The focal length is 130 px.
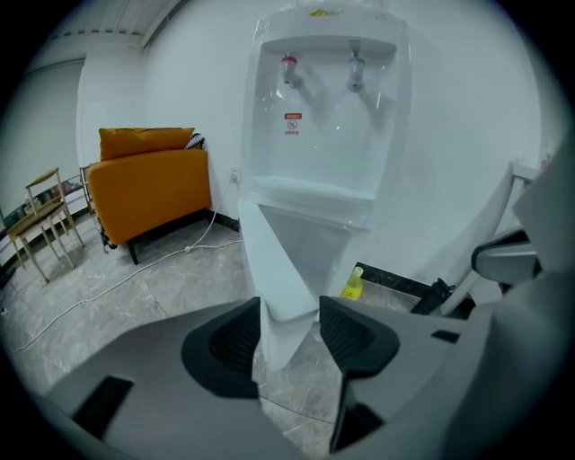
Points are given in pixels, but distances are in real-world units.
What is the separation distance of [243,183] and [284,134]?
135 millimetres

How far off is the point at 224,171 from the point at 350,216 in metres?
0.776

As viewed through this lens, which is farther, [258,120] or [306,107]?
[258,120]

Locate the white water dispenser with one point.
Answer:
(323, 117)

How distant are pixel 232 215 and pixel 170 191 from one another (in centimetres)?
40.2

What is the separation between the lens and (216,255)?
2.252ft

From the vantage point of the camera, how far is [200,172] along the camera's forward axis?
0.750 metres

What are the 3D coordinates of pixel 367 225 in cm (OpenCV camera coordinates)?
(15.0, -0.5, 22.8)

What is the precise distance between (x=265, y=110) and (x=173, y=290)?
27.80 inches

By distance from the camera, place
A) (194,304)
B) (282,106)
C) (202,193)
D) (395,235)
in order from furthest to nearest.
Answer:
(202,193) > (395,235) > (194,304) > (282,106)

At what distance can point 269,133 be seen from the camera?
23.8cm

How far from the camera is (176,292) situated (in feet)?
1.468

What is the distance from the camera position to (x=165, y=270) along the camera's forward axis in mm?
527

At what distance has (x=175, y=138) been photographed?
541 millimetres

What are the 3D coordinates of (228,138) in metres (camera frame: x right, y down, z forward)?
(-0.319, -0.498, 0.633)

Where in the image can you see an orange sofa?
(153, 181)

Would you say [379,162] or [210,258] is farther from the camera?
[210,258]

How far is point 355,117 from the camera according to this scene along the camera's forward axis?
0.587ft

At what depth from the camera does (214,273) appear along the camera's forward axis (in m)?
0.581
